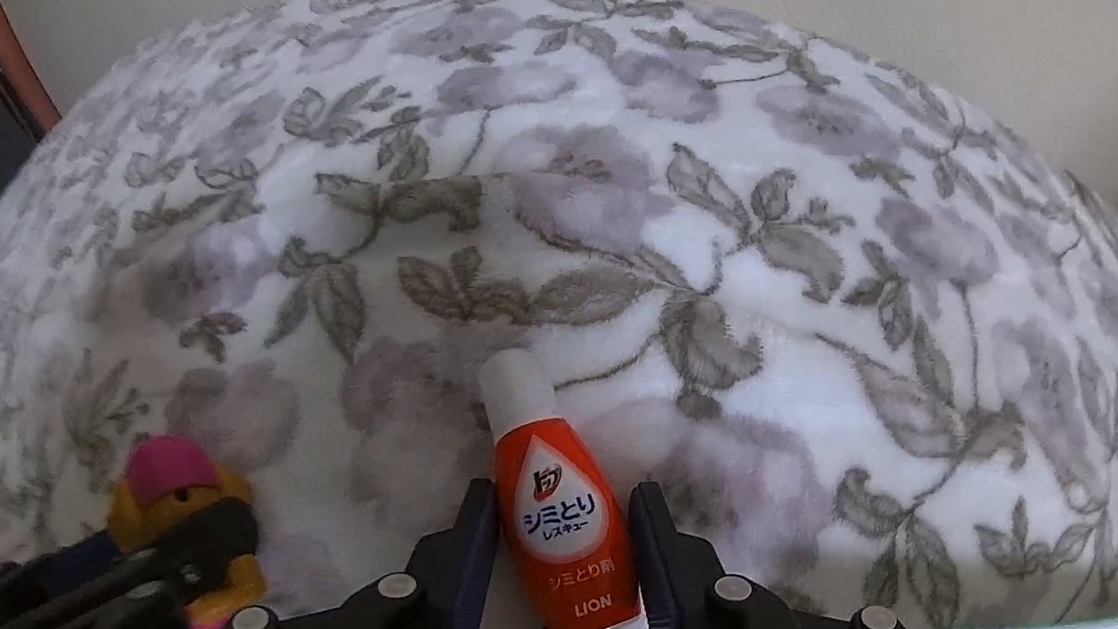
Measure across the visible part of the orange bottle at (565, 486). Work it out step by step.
Real span ~ 2.5 cm
Edge pixels: (501, 512), (600, 472)
Span in pixels = sqrt((600 - 501)**2 + (512 - 472)**2) = 107 px
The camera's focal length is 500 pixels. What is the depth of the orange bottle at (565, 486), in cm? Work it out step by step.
Distance from the camera = focal length * real span / span in pixels = 500 * 2.5 / 107 = 11.7 cm
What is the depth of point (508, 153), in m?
0.186
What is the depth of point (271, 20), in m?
0.295
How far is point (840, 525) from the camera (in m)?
0.121
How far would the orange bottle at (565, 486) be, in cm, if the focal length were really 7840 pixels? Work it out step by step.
Distance from the camera = focal length * real span / span in pixels = 7840 * 2.5 / 107 = 183.2 cm
